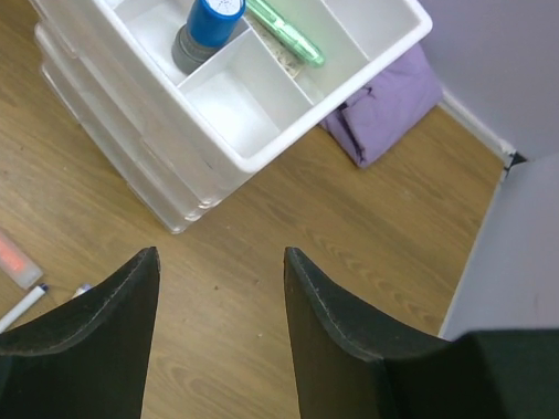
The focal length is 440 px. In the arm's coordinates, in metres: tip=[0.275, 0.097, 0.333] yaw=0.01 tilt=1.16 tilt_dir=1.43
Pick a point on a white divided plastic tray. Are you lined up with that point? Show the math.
White divided plastic tray: at (239, 110)
Where the gripper would land, going straight down: (131, 299)
Error right in the picture ≈ 0.046 m
Error up in the picture ≈ 0.118 m
Picture right, in the arm's axes = (cos(yaw), sin(yaw)) = (cos(0.01), sin(0.01)) = (1.000, 0.010)
Picture up, in the arm's axes = (-sin(yaw), cos(yaw)) = (-0.010, 1.000)
Move = error right × picture right + error up × picture up = 0.046 × (1.000, 0.010) + 0.118 × (-0.010, 1.000) = (0.045, 0.118) m
Goal = tip + move = (0.275, 0.097) + (0.045, 0.118) = (0.320, 0.215) m
Distance to move = √(0.045² + 0.118²) = 0.126 m
Lined up (within 0.02 m)? 0.126 ≥ 0.02, so no
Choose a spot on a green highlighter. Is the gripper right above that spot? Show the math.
Green highlighter: at (273, 21)
Where the gripper would land, going straight down: (131, 299)
Error right in the picture ≈ 0.064 m
Error up in the picture ≈ 0.174 m
Picture right, in the arm's axes = (cos(yaw), sin(yaw)) = (cos(0.01), sin(0.01)) = (1.000, 0.010)
Picture up, in the arm's axes = (-sin(yaw), cos(yaw)) = (-0.010, 1.000)
Move = error right × picture right + error up × picture up = 0.064 × (1.000, 0.010) + 0.174 × (-0.010, 1.000) = (0.062, 0.175) m
Goal = tip + move = (0.275, 0.097) + (0.062, 0.175) = (0.337, 0.272) m
Distance to move = √(0.062² + 0.175²) = 0.186 m
Lined up (within 0.02 m)? 0.186 ≥ 0.02, so no
